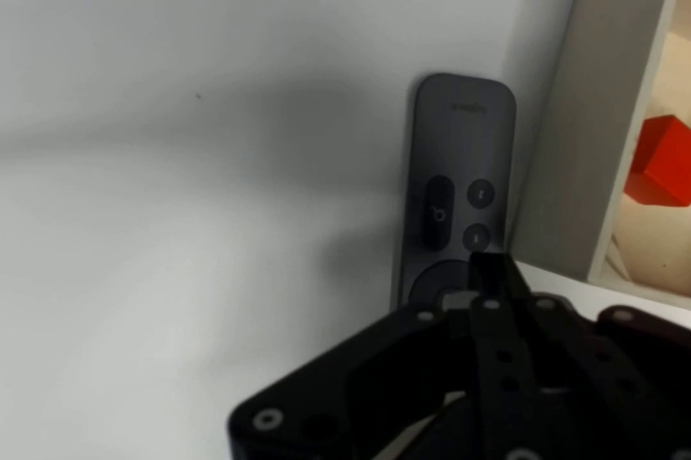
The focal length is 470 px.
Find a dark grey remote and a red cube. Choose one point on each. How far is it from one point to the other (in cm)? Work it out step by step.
Dark grey remote: pixel (460, 147), depth ≈ 20.3 cm
Red cube: pixel (672, 163), depth ≈ 20.0 cm
Offset across the image ≈ 9.0 cm
Depth offset = 20.3 - 20.0 = 0.3 cm
Total distance = sqrt(offset across the image^2 + depth offset^2) = sqrt(9.0^2 + 0.3^2) = 9.0 cm
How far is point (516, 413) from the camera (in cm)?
7.9
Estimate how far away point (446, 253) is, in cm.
20.5
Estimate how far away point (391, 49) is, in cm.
19.9
